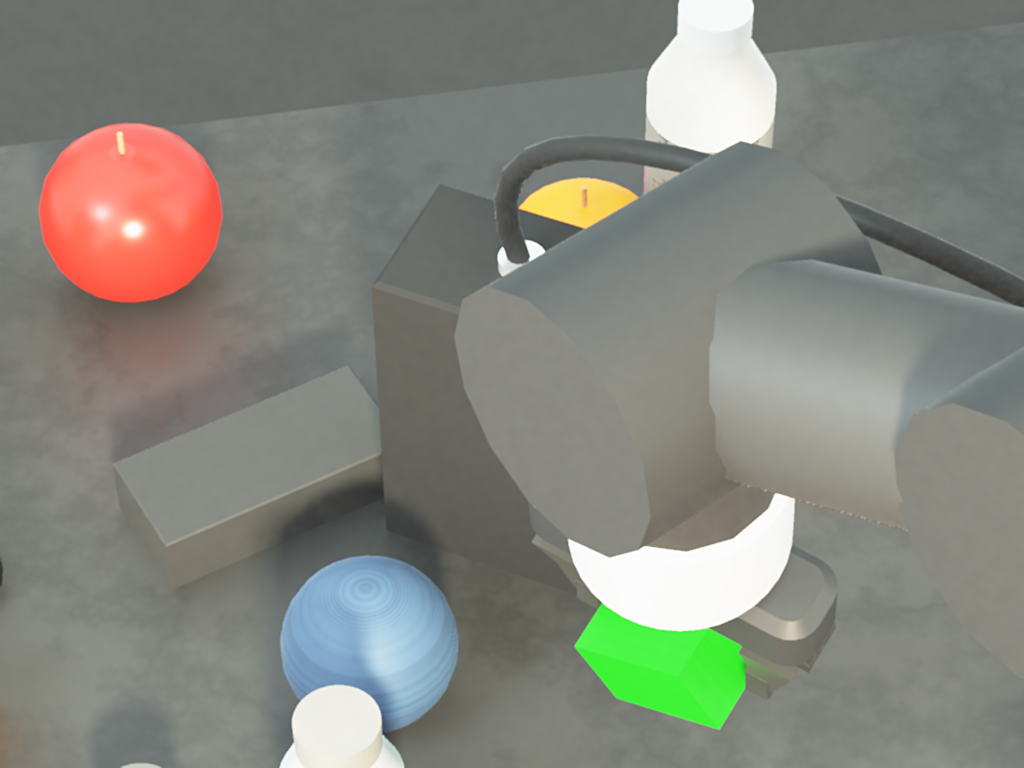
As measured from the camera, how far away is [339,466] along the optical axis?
3.885 feet

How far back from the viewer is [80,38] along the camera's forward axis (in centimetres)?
261.7

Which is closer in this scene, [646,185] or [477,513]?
[477,513]

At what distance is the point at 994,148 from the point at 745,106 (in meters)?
0.178

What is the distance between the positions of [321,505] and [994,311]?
44.8cm

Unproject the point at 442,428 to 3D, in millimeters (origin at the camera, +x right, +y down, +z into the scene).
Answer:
(-26, 17, 1134)

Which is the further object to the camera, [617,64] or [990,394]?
[617,64]

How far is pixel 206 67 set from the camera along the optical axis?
2.590 metres

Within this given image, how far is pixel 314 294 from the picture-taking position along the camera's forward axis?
4.227 feet

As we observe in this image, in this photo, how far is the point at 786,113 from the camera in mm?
1364

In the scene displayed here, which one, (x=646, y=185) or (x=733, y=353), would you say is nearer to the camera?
(x=733, y=353)

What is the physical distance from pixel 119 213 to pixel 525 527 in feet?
0.737

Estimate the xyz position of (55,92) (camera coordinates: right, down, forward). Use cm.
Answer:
(-39.4, -25.2, 257.0)

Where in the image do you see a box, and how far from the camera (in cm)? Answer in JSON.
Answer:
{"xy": [254, 477], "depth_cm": 118.1}

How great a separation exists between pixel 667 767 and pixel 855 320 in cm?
35.4

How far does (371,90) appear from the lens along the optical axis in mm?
2568

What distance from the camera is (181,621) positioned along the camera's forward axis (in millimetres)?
1168

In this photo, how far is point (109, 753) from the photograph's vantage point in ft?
3.692
